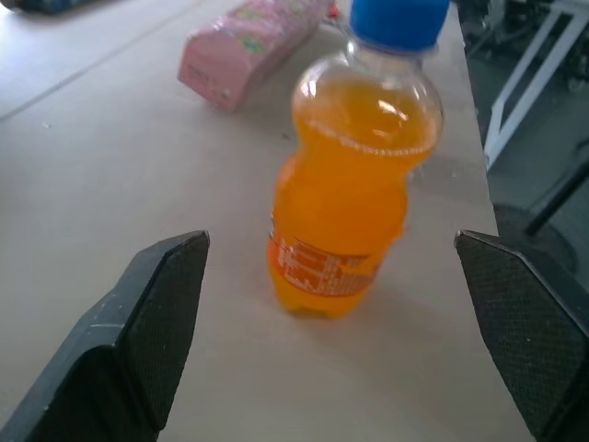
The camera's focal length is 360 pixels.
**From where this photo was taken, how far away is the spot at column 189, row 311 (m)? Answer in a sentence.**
It's about 0.086 m away.

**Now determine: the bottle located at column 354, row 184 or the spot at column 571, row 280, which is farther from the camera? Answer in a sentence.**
I think the bottle located at column 354, row 184.

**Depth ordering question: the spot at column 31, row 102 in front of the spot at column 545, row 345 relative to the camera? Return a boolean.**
false

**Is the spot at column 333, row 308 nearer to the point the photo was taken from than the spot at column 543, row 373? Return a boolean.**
false

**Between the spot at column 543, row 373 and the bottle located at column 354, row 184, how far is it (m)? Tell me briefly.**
approx 0.078 m

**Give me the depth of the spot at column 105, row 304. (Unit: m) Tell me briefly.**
Looks like 0.064 m.

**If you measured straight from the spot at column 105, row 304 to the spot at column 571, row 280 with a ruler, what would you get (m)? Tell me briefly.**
0.087 m or so.

